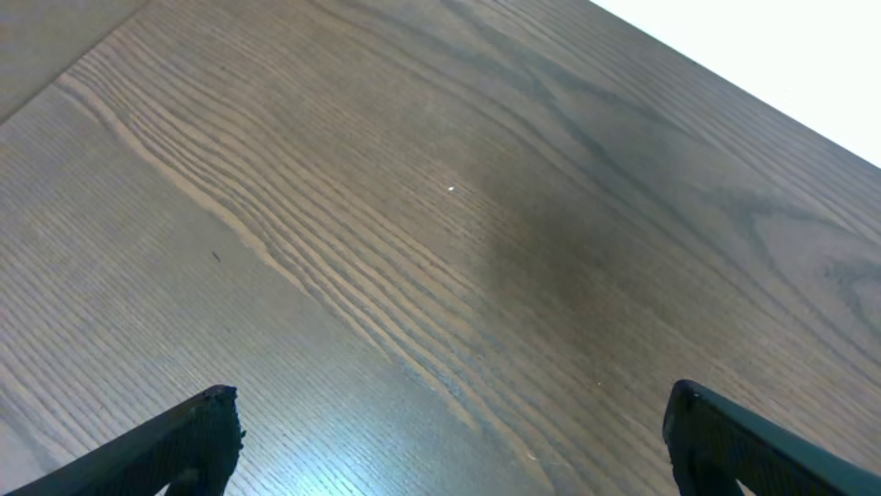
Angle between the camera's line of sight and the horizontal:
74 degrees
